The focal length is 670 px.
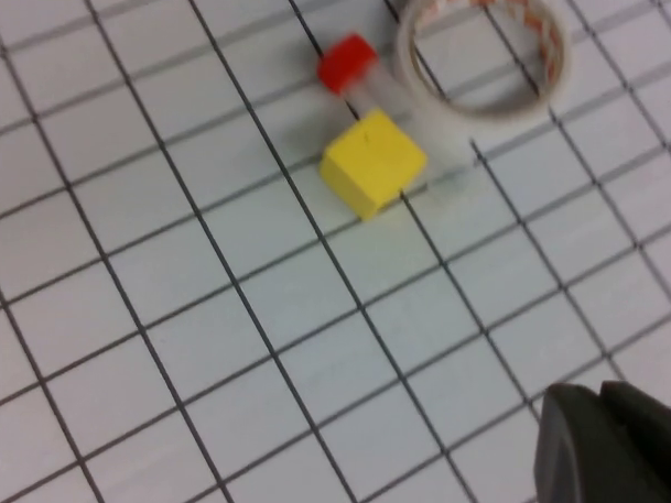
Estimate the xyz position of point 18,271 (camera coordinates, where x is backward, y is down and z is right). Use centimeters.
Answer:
(-32.0, 0.9, -15.0)

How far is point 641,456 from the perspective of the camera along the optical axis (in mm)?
90

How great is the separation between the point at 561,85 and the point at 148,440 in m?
0.283

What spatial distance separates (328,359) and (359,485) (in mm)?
60

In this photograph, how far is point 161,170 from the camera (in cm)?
34.2

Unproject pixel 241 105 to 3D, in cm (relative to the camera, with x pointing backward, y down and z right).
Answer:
(-35.7, -7.8, -4.9)

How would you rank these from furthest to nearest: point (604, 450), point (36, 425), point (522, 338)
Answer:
1. point (522, 338)
2. point (36, 425)
3. point (604, 450)

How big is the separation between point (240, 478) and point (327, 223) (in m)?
0.129

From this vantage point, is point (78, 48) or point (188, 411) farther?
point (78, 48)

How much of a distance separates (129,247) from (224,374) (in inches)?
3.08

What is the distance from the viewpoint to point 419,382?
1.067 ft

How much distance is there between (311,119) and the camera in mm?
359

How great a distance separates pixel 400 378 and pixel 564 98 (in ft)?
0.606

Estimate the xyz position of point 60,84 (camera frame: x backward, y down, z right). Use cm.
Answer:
(-35.0, -8.6, -14.2)

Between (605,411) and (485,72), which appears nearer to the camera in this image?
(605,411)

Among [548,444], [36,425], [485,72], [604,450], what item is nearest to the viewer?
[604,450]

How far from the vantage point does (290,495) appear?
0.305 metres

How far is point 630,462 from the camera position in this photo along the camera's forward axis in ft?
0.281

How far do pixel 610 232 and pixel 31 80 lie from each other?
1.025 feet

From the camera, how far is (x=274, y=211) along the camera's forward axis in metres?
0.341

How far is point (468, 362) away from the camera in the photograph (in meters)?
0.331

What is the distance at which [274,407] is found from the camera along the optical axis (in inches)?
12.38

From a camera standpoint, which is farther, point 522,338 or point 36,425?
point 522,338
